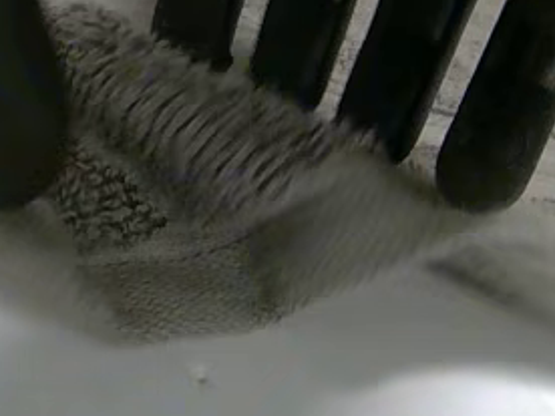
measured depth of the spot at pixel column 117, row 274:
0.125 m
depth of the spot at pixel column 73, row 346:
0.113 m
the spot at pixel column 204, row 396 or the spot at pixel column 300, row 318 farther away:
The spot at pixel column 300, row 318
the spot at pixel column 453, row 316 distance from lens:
0.167 m
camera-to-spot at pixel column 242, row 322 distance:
0.133 m
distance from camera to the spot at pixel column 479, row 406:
0.152 m
